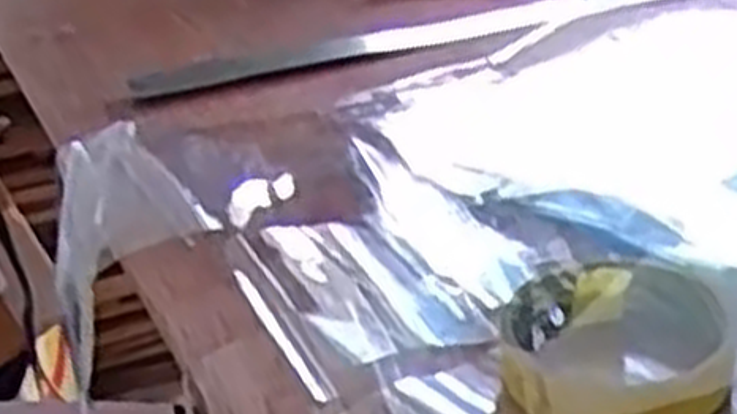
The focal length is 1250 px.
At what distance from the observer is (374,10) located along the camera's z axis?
818 millimetres

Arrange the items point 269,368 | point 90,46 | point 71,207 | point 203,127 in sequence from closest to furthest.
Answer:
point 269,368, point 71,207, point 203,127, point 90,46

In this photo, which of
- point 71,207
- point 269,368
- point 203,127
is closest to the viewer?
point 269,368

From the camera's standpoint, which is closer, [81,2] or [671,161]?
[671,161]

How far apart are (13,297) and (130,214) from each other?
82.4 centimetres

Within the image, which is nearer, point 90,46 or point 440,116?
point 440,116

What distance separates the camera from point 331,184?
0.601 meters

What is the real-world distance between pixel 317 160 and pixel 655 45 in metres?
0.211

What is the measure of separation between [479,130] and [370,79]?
0.235 ft

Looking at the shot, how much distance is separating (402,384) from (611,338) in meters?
0.082

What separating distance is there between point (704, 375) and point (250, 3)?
472 mm

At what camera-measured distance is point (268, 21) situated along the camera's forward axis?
79.8 cm

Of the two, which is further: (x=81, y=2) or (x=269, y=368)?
(x=81, y=2)

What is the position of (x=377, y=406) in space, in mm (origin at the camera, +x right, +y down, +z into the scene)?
(3, 68, 433)

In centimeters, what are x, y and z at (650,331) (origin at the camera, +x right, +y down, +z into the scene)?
(10.7, 4.7, 47.0)

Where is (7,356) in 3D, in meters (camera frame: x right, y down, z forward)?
(-0.371, 0.154, 1.375)

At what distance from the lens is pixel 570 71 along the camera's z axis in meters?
0.693

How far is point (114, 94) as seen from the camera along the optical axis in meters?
0.695

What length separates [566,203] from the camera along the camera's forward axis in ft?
1.744

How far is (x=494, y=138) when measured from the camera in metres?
0.688

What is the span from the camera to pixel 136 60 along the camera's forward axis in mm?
784

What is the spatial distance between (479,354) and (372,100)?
9.84 inches

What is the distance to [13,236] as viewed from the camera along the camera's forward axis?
134.2 cm
